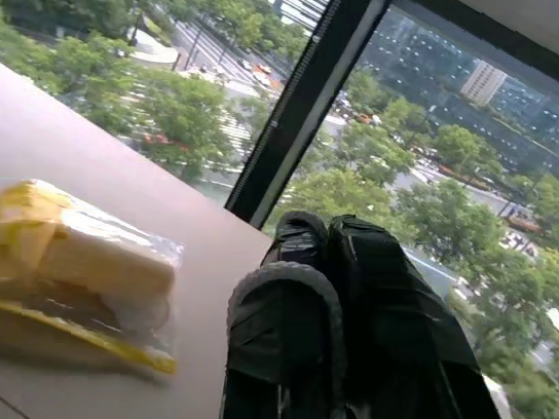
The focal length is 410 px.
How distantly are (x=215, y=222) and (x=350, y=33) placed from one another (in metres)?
0.428

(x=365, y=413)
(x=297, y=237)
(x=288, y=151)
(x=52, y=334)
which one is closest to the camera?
(x=365, y=413)

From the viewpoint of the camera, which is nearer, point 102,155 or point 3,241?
point 3,241

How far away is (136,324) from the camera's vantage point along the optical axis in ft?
1.193

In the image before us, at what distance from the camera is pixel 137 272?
401mm

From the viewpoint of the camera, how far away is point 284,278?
0.212 feet

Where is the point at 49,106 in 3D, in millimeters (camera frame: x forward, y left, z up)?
(654, 379, 170)

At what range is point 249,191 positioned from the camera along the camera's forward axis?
88.8 centimetres

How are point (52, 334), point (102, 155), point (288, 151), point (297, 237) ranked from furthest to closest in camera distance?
point (288, 151) → point (102, 155) → point (52, 334) → point (297, 237)

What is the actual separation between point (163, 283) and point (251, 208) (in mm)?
494

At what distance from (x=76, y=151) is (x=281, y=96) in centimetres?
41.9

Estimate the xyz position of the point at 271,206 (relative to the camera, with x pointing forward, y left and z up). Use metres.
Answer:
(0.930, 0.020, 0.007)

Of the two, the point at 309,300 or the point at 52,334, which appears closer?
the point at 309,300

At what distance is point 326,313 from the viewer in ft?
0.212

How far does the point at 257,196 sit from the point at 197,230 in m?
0.331

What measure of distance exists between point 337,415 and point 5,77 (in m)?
0.801

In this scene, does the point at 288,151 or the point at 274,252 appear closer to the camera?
the point at 274,252

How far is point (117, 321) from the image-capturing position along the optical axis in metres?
0.355

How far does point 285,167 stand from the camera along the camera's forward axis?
2.847 feet

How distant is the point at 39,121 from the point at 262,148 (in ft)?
1.339

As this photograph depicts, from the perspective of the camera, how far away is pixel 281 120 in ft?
2.716

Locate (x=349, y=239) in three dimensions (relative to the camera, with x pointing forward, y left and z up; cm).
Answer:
(7.7, -1.3, -0.6)

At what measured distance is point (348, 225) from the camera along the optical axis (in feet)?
0.282
